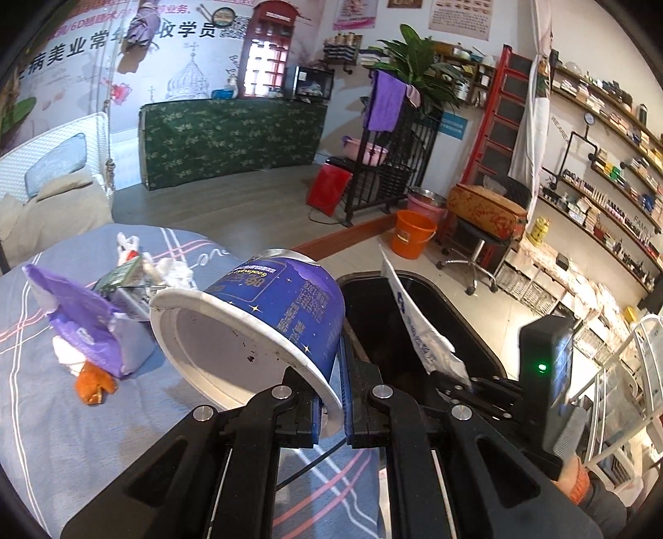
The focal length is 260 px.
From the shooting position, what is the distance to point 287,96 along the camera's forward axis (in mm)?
2059

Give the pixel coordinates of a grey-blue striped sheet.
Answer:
[62, 435]

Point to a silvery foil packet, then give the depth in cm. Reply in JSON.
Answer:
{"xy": [129, 278], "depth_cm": 15.0}

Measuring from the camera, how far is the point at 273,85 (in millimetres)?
2031

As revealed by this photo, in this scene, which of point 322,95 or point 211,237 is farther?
point 322,95

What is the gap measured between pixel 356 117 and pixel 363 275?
94.93 inches

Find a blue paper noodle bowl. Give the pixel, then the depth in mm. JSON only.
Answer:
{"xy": [265, 319], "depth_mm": 75}

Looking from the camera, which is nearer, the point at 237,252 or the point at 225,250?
the point at 225,250

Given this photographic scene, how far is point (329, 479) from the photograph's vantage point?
134 mm

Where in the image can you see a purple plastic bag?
(83, 324)

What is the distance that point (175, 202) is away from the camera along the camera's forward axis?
56.68 inches

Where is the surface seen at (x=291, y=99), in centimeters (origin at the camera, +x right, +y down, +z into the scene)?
(-41.6, -179.2, 205.9)

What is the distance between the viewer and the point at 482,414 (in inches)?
6.07

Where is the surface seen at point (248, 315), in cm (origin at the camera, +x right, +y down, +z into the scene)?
(-2.5, 1.1, 7.1)

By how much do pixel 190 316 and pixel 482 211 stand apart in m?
1.52

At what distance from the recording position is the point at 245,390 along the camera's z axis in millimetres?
132

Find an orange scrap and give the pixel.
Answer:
[93,384]

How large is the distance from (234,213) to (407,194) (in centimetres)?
126.7

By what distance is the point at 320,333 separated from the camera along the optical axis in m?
0.09

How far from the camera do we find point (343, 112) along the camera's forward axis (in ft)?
7.39

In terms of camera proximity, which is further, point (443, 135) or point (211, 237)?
point (443, 135)

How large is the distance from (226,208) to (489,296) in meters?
1.81
